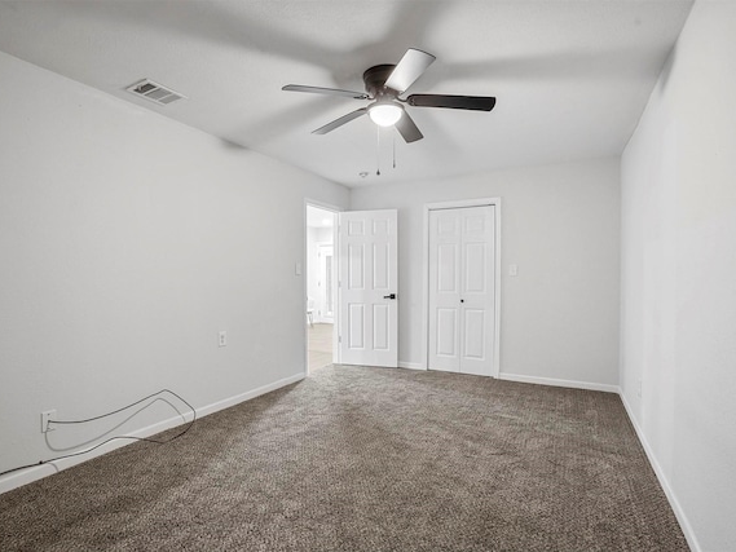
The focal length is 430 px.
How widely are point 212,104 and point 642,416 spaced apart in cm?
362

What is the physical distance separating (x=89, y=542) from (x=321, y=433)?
1.55m

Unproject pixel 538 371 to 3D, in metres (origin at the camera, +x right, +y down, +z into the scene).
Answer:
(1.80, 1.01, 4.61)

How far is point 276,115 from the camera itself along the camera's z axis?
3115mm

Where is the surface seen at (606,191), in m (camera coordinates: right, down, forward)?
(2.33, -0.82, 4.30)

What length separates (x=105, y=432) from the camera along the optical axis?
2732 mm

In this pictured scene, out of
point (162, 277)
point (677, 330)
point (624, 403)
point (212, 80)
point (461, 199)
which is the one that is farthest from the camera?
point (461, 199)

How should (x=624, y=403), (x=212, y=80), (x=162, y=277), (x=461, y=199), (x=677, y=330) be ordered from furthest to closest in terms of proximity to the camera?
(x=461, y=199) → (x=624, y=403) → (x=162, y=277) → (x=212, y=80) → (x=677, y=330)

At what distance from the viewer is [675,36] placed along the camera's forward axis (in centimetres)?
213

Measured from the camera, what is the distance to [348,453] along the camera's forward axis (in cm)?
275

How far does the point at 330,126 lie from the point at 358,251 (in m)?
2.77

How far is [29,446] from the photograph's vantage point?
2.33 m

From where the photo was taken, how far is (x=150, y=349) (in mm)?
3036

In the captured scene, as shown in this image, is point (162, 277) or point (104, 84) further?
point (162, 277)

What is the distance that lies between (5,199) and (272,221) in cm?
225

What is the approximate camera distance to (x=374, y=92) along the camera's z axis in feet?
8.06

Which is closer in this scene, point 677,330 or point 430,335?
point 677,330

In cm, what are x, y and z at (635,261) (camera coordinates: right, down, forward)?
(204, -11, 335)

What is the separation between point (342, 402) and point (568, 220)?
115 inches

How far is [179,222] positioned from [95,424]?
1502 millimetres

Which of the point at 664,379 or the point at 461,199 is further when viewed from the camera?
the point at 461,199

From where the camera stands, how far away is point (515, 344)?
186 inches

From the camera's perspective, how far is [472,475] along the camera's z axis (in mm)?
2484
